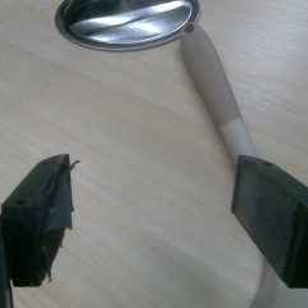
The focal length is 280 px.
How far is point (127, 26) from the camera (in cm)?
26.6
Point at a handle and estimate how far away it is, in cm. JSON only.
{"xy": [211, 71], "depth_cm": 21.5}
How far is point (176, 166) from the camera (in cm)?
17.4
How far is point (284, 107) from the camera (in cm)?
19.7
